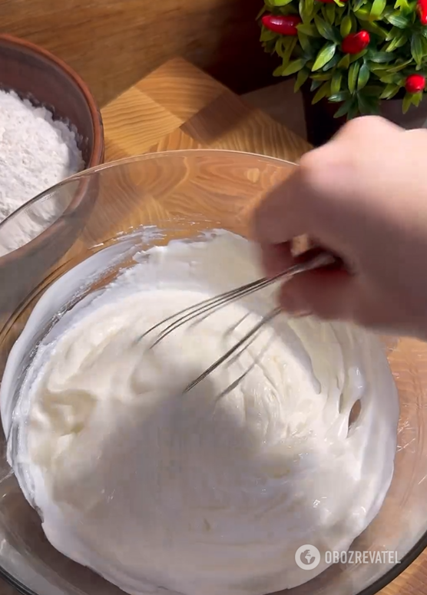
### Is the red berry at (282,24) further away from the camera than the metal whisk at (233,296)? Yes or no?
Yes.

### Please report the distance between the lens and pixel (292,41). Tell me briefly.
58.6 centimetres, roughly.

### Say whether pixel (130,361) is located less than 90 centimetres from the camera that shot this. Yes or no?
Yes.

### Depth to pixel (400,45), please. Answer in a sentence.
I'd say 56.3 centimetres.

